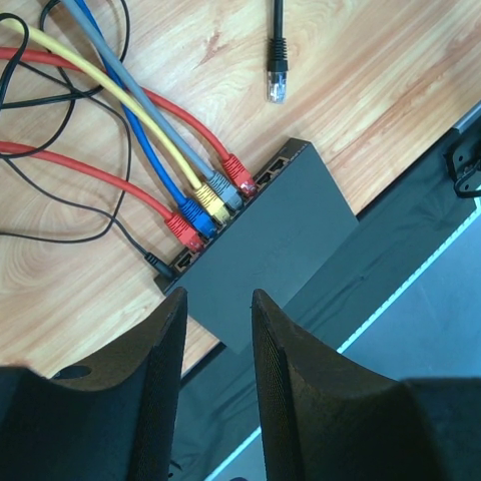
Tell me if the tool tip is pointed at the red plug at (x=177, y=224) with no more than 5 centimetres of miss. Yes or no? No.
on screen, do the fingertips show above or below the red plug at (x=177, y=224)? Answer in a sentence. In the image, the fingertips are below the red plug at (x=177, y=224).
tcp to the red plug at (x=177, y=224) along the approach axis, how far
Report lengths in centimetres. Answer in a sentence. Along the tool axis, the red plug at (x=177, y=224) sits beyond the tool tip by 11.1 centimetres.
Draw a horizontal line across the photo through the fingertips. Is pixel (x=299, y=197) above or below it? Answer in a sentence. In the photo, pixel (x=299, y=197) is above the fingertips.
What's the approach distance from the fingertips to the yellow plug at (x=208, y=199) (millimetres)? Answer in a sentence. Depth-wise, along the approach, the yellow plug at (x=208, y=199) lies in front of the fingers by 125 millimetres.
